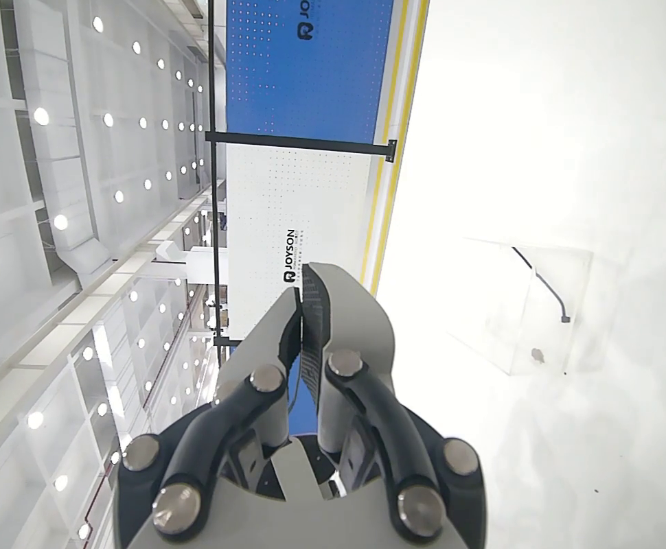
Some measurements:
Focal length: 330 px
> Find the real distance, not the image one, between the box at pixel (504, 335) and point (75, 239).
~5.84m.
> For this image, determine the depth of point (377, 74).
~1.91m.
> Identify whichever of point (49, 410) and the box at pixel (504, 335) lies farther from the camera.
Point (49, 410).
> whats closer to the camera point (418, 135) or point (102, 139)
Point (418, 135).
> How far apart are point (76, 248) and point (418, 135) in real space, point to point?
~5.56m.
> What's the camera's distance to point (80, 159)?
~4.73m.
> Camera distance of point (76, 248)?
~4.47m.
